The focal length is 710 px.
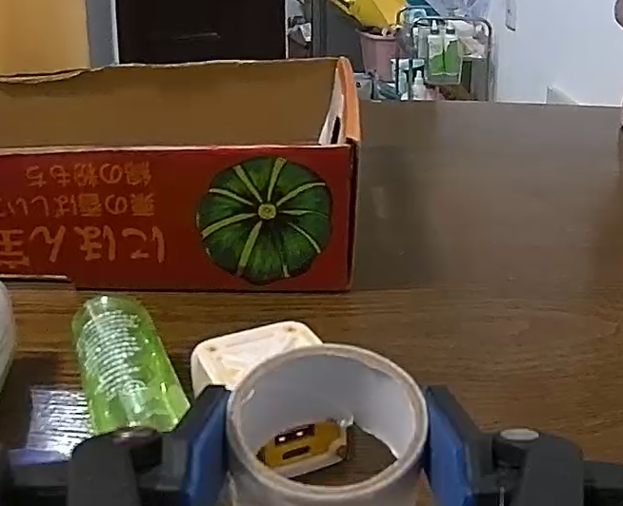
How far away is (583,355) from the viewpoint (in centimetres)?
27.5

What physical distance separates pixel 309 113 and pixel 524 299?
0.252 m

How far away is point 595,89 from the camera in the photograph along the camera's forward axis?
4.243 ft

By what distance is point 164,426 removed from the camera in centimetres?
19.6

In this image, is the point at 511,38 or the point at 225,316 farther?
the point at 511,38

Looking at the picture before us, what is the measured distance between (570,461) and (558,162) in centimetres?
45.6

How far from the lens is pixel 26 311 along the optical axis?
12.19 inches

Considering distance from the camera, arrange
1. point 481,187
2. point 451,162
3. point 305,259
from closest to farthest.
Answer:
point 305,259
point 481,187
point 451,162

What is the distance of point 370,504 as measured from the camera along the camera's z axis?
121 millimetres

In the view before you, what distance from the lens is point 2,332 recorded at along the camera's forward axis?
24.6 centimetres

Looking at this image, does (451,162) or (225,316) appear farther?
(451,162)

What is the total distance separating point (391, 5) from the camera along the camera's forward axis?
8.395ft

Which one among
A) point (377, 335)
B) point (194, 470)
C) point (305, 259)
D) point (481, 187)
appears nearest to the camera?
point (194, 470)

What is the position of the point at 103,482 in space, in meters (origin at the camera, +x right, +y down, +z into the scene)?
(-0.027, 0.030, 0.085)

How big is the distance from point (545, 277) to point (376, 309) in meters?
0.091

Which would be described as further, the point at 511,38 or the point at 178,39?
the point at 178,39

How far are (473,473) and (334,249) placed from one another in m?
0.219

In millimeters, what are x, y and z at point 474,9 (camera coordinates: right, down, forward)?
(546, -815, 2240)

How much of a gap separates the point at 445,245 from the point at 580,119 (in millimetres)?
337

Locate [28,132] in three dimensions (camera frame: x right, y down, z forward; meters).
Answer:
(-0.224, -0.094, 0.524)

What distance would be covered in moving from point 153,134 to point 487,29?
1725 mm

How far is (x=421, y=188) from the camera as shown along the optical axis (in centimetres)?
45.4

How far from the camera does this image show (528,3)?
167.8cm
